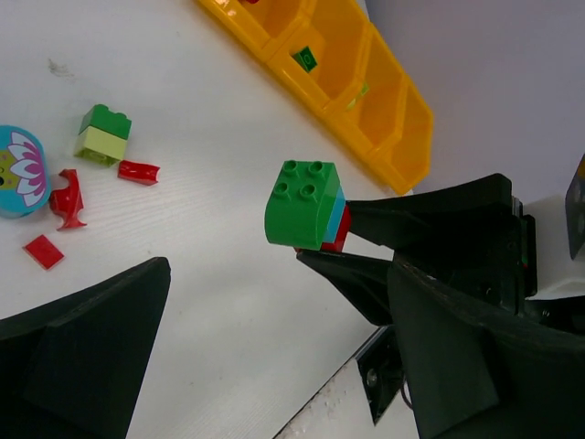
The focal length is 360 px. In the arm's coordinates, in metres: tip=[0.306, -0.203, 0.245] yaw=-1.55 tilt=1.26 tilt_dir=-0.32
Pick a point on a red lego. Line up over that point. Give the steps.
Red lego: at (141, 173)
Spot straight below the gripper: (91, 285)
Gap right in the image: about 0.026 m
Gap up in the image: about 0.104 m
Image right, in the arm's axes = (cos(yaw), sin(yaw)) = (cos(-1.55), sin(-1.55)) = (0.021, -1.000)
Image up, in the arm's axes = (-sin(yaw), cos(yaw)) = (1.000, 0.021)
Move = gap right * image right + gap up * image up = 0.026 * (0.021, -1.000) + 0.104 * (1.000, 0.021) = (0.105, -0.024) m
Goal = tip + move = (0.306, -0.203) + (0.105, -0.024) = (0.411, -0.227) m
Length of the move = sqrt(0.105^2 + (-0.024)^2) = 0.108 m
Lined up to begin with (within 0.02 m)? 0.108 >= 0.02, so no
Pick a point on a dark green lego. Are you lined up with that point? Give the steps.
Dark green lego: at (305, 58)
Spot straight below the gripper: (91, 285)
Gap right in the image: about 0.232 m
Gap up in the image: about 0.329 m
Image right, in the arm's axes = (cos(yaw), sin(yaw)) = (cos(-1.55), sin(-1.55)) = (0.021, -1.000)
Image up, in the arm's axes = (-sin(yaw), cos(yaw)) = (1.000, 0.021)
Move = gap right * image right + gap up * image up = 0.232 * (0.021, -1.000) + 0.329 * (1.000, 0.021) = (0.334, -0.225) m
Goal = tip + move = (0.306, -0.203) + (0.334, -0.225) = (0.640, -0.428) m
Length of the move = sqrt(0.334^2 + (-0.225)^2) = 0.403 m
Lined up (within 0.02 m)? 0.403 >= 0.02, so no
